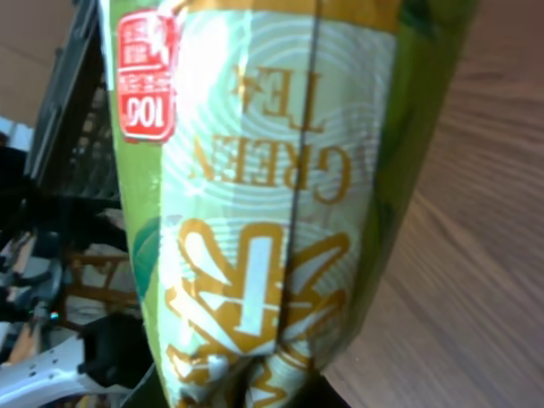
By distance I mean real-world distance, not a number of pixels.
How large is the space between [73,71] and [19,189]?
198 mm

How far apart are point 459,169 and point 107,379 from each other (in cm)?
45.4

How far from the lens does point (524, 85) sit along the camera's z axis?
0.317 metres

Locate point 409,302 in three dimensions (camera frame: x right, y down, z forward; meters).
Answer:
(0.121, 0.087, 0.341)

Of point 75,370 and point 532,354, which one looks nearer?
point 532,354

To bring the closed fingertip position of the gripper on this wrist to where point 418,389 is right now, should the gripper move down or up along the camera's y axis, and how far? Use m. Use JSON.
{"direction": "down", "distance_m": 0.119}

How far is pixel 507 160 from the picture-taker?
12.30 inches

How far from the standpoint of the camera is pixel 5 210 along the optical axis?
0.976 ft

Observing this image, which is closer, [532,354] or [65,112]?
[532,354]

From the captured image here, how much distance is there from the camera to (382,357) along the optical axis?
0.346 m

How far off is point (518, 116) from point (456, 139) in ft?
0.157

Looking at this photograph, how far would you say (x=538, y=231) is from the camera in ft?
0.936

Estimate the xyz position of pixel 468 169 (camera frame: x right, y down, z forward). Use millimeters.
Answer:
(167, -30, 333)

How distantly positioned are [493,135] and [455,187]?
0.051 meters

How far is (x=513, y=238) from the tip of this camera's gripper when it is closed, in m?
0.278

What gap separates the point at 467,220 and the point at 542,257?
5.7 cm

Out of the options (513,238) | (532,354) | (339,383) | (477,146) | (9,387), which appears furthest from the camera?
(9,387)

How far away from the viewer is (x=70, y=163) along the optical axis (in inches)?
18.95

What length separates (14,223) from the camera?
30.2cm

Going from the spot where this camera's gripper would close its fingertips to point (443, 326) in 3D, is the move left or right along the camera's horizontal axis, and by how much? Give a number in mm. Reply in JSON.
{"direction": "right", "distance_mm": 149}

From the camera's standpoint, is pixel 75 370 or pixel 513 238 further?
pixel 75 370

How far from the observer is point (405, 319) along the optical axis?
34.0 centimetres

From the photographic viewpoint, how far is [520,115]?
0.314 meters

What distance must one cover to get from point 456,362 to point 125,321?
1.244 ft

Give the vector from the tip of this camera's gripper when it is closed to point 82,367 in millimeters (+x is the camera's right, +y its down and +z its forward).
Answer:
(-224, 168, 336)

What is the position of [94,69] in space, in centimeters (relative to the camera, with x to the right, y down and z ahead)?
(-21.9, -16.6, 43.0)

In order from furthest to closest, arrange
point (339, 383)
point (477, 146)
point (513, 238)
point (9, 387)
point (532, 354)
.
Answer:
point (9, 387)
point (339, 383)
point (477, 146)
point (513, 238)
point (532, 354)
